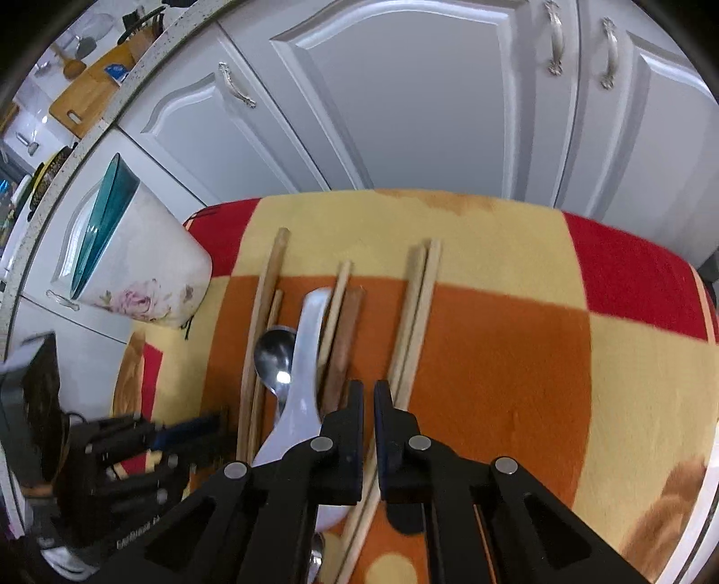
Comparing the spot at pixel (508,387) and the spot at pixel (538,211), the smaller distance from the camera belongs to the spot at pixel (508,387).
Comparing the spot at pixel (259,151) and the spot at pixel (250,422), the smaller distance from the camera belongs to the spot at pixel (250,422).
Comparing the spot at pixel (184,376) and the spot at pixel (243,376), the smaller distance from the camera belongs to the spot at pixel (243,376).
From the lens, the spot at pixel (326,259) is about 7.4 in away.
